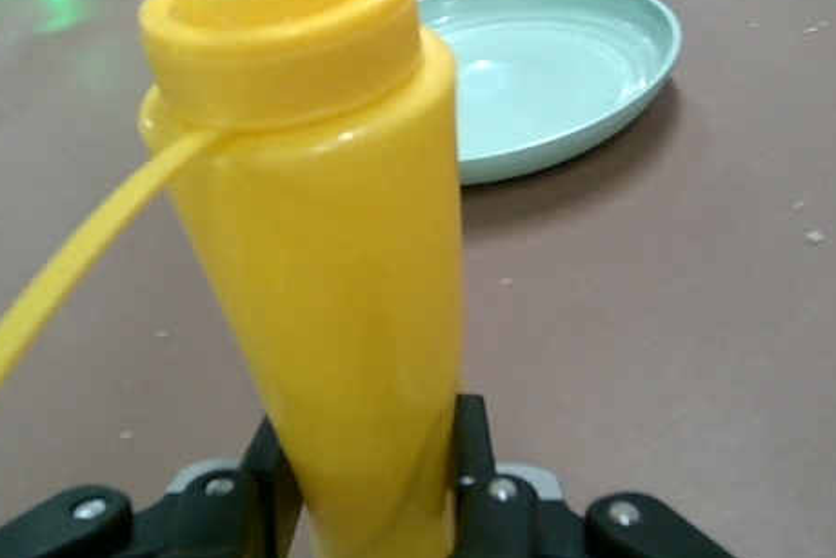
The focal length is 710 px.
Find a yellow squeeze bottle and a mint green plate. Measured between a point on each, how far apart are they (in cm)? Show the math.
Yellow squeeze bottle: pixel (286, 40), depth ≈ 7.6 cm
Mint green plate: pixel (564, 57), depth ≈ 37.8 cm
Offset across the image ≈ 10.1 cm
Depth offset = 37.8 - 7.6 = 30.2 cm
Total distance = √(offset across the image² + depth offset²) = √(10.1² + 30.2²) = 31.8 cm
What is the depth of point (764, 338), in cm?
21.1
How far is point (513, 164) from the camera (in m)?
0.282
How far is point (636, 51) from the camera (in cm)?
35.8
